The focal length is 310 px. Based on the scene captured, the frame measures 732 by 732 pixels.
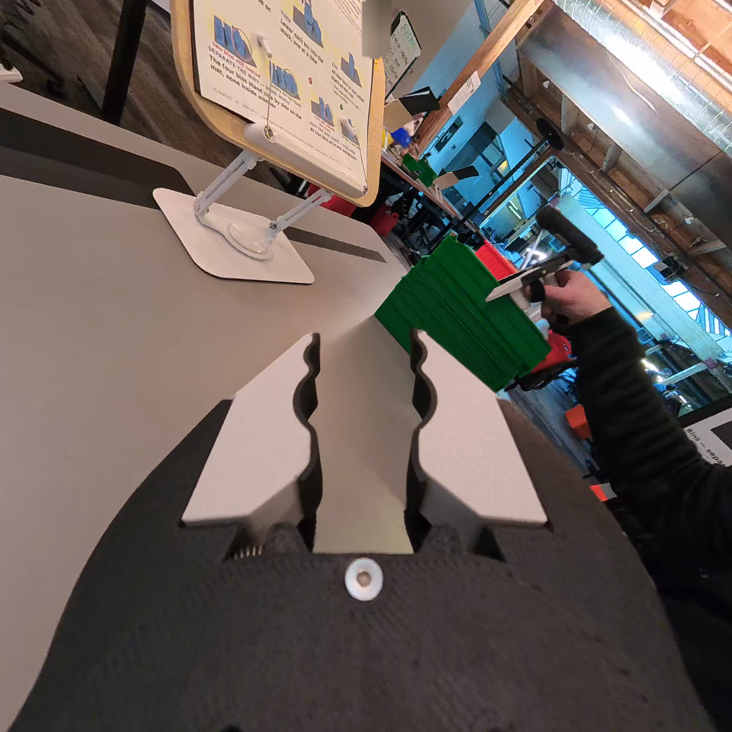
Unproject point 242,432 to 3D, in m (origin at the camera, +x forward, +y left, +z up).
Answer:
(0.081, 0.032, -0.018)

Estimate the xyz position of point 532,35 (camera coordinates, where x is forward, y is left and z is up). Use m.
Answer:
(3.632, -1.963, 3.911)

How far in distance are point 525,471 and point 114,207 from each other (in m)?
0.491

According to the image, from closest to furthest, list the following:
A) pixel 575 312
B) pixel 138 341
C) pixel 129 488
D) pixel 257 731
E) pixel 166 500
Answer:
pixel 257 731 → pixel 166 500 → pixel 129 488 → pixel 138 341 → pixel 575 312

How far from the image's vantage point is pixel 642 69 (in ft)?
9.222

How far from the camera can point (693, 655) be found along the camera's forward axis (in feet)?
0.940

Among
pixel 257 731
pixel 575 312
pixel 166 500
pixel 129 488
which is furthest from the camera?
pixel 575 312

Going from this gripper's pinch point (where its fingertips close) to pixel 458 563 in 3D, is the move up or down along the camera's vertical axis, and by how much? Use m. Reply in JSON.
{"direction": "down", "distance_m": 0.048}

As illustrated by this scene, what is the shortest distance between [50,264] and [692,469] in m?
0.796

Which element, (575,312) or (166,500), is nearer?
(166,500)

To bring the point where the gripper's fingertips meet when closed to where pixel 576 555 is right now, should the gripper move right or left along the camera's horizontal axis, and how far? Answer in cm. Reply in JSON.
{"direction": "right", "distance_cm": 3.8}

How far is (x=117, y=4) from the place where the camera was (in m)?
2.589

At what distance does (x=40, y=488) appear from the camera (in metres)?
0.190

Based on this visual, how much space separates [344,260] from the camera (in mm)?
734

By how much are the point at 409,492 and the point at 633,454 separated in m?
0.367

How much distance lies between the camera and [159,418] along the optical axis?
258 millimetres

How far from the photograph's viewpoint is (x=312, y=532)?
0.282 m

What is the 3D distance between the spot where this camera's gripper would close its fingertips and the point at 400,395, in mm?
396

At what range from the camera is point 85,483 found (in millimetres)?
205

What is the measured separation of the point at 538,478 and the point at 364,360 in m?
0.461

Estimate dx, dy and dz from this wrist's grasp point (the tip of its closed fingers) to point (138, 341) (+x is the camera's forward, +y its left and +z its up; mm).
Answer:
(134, 212, 7)

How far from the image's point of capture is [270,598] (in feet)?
0.154

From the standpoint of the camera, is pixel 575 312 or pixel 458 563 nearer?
pixel 458 563

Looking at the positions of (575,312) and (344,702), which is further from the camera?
(575,312)

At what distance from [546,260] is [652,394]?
264mm

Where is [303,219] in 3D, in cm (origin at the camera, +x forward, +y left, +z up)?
(72.1, 14.6, 34.5)
